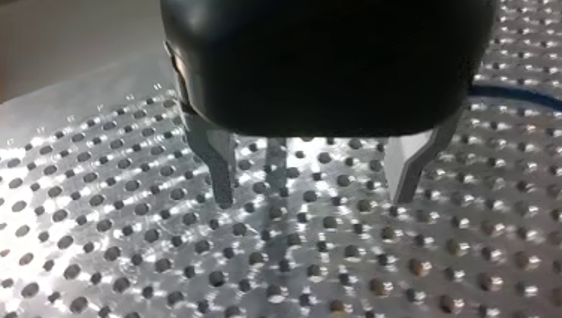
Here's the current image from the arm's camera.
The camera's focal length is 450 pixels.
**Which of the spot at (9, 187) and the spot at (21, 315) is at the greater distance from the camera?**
spot at (9, 187)

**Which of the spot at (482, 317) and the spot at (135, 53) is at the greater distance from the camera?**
spot at (135, 53)

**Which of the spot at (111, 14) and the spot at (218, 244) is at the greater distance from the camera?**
spot at (111, 14)

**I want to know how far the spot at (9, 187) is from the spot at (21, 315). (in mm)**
90

